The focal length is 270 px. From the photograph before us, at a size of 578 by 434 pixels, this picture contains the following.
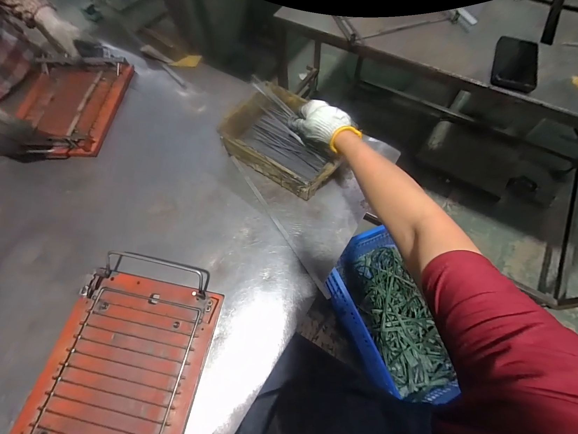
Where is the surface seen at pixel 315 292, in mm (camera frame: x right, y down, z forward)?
(47, 136, 483)

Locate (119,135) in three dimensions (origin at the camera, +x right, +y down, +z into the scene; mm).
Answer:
(-400, -192, 634)

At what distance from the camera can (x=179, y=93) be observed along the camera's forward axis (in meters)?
0.70

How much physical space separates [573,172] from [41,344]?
1.92 meters

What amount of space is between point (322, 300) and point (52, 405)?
0.89 m

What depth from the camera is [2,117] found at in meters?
0.51

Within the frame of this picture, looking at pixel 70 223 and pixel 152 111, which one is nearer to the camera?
pixel 70 223

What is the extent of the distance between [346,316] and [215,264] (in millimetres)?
656

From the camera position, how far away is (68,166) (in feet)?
1.98

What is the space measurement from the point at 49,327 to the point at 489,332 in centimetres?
62.7

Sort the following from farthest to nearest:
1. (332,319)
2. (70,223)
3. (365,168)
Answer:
(332,319) → (70,223) → (365,168)

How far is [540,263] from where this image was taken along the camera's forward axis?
1109 mm

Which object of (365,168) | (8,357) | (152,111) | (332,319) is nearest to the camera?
(365,168)

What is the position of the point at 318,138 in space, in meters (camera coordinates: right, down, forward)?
(0.050, -0.135, 0.460)

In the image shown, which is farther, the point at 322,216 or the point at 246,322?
the point at 322,216

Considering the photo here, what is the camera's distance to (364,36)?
616 mm

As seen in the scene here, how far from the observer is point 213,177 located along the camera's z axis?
58.0 cm

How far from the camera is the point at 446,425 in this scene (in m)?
0.18

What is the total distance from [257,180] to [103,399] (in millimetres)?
448

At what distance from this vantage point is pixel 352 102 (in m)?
1.61

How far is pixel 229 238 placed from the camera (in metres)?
0.52

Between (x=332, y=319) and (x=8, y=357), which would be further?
(x=332, y=319)

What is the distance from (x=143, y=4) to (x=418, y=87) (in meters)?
2.12
